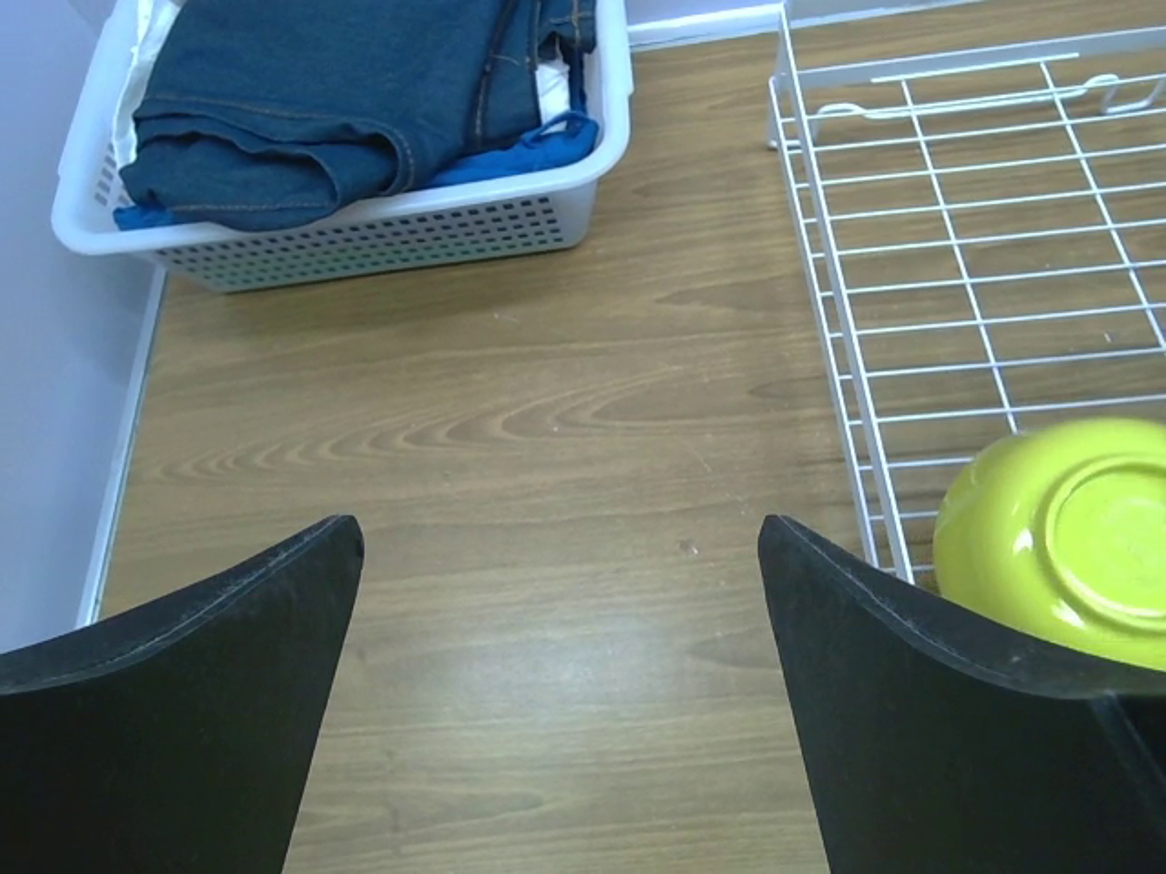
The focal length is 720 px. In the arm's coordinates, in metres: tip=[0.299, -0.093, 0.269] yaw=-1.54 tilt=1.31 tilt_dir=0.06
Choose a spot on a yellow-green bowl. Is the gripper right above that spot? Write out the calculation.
Yellow-green bowl: pixel (1050, 527)
Where the gripper would land: (629, 681)
Gap right in the picture ≈ 0.157 m
Gap up in the picture ≈ 0.032 m
Picture right, in the arm's axes = (cos(yaw), sin(yaw)) = (cos(-1.54), sin(-1.54)) = (0.031, -1.000)
Picture up, in the arm's axes = (-sin(yaw), cos(yaw)) = (1.000, 0.031)
Move = gap right × picture right + gap up × picture up = 0.157 × (0.031, -1.000) + 0.032 × (1.000, 0.031) = (0.037, -0.156) m
New position = tip + move = (0.299, -0.093) + (0.037, -0.156) = (0.336, -0.249) m
Length of the move = √(0.037² + (-0.156)²) = 0.160 m
Lined up (within 0.02 m)? 0.160 ≥ 0.02, so no
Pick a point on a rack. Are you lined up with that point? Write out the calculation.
Rack: pixel (990, 304)
Where the gripper would land: (629, 681)
Gap right in the picture ≈ 0.229 m
Gap up in the picture ≈ 0.214 m
Picture right, in the arm's axes = (cos(yaw), sin(yaw)) = (cos(-1.54), sin(-1.54)) = (0.031, -1.000)
Picture up, in the arm's axes = (-sin(yaw), cos(yaw)) = (1.000, 0.031)
Move = gap right × picture right + gap up × picture up = 0.229 × (0.031, -1.000) + 0.214 × (1.000, 0.031) = (0.221, -0.222) m
New position = tip + move = (0.299, -0.093) + (0.221, -0.222) = (0.520, -0.315) m
Length of the move = √(0.221² + (-0.222)²) = 0.313 m
Lined up (within 0.02 m)? 0.313 ≥ 0.02, so no
